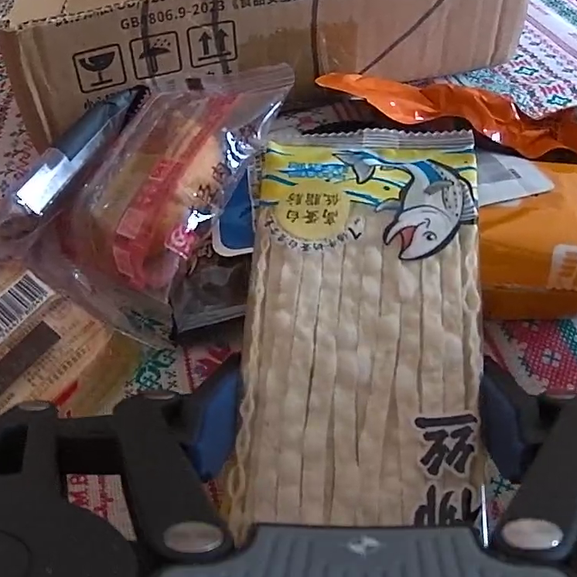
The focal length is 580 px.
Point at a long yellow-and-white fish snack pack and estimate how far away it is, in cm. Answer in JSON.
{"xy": [362, 324], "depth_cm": 14.0}
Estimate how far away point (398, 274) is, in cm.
14.8
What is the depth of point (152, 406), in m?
0.092
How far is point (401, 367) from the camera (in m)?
0.134
